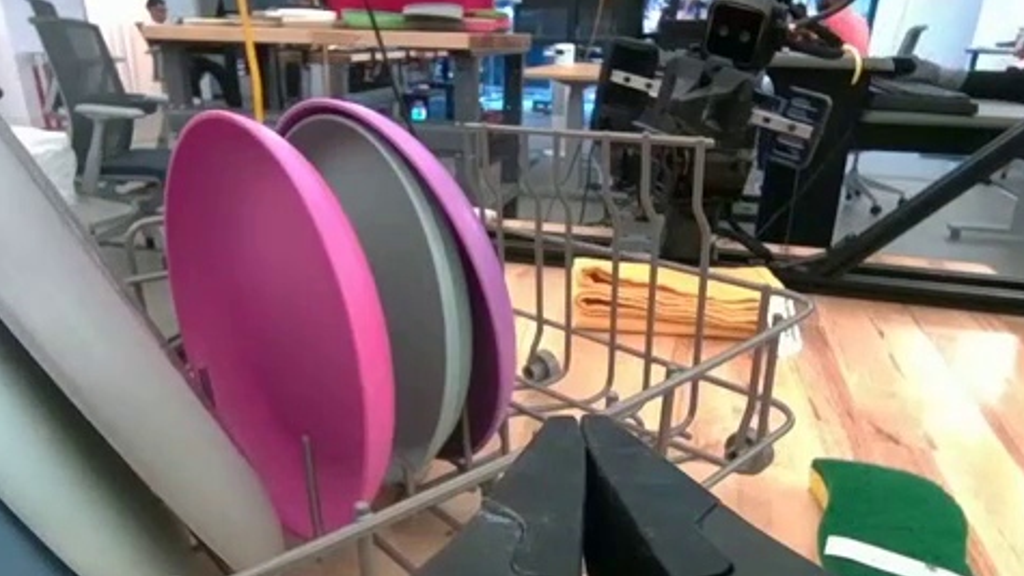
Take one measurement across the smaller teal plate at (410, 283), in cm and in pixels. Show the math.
Real size ≈ 14.8 cm
Edge pixels: (349, 117), (446, 439)
Size in the image = √((446 − 349)² + (439 − 117)²) = 336 px
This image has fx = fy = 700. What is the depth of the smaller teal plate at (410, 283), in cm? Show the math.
Distance = focal length × real size ÷ size in the image = 700 × 14.8 ÷ 336 = 30.8 cm
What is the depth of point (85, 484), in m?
0.166
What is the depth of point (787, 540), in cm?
36.6
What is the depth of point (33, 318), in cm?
15.3
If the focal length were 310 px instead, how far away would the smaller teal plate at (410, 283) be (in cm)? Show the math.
Distance = focal length × real size ÷ size in the image = 310 × 14.8 ÷ 336 = 13.7 cm
